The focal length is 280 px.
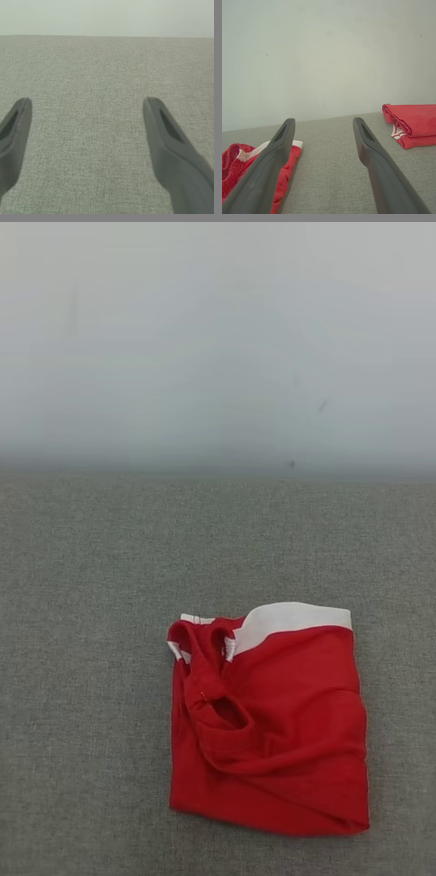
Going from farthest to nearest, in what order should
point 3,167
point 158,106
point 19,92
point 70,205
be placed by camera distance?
1. point 19,92
2. point 70,205
3. point 158,106
4. point 3,167

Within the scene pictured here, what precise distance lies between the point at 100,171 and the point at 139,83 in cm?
14.2

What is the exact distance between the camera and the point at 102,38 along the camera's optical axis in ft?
1.568

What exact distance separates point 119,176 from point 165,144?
152 millimetres

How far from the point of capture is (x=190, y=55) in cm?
41.0

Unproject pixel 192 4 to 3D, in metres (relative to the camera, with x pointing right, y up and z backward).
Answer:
(0.195, 0.236, -0.639)

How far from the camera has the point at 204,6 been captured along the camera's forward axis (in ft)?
2.103

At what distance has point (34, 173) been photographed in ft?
0.760

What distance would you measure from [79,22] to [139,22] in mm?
144

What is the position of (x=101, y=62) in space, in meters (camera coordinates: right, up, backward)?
(-0.008, 0.063, -0.387)

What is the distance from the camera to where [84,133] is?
26.8 centimetres

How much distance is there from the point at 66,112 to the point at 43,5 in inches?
17.38

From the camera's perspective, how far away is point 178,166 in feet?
0.267

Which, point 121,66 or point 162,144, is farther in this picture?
point 121,66

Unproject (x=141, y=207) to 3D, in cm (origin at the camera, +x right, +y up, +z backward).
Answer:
(2.6, -7.6, -21.2)

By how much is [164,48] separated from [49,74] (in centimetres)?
19.0

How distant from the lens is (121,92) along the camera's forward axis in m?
0.322

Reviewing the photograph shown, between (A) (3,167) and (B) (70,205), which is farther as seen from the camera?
(B) (70,205)

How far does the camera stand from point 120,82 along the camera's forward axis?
339 millimetres

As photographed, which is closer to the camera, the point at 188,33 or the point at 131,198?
the point at 131,198

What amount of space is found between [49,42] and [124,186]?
316mm

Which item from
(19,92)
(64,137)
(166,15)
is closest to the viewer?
(64,137)

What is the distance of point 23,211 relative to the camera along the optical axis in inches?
8.14
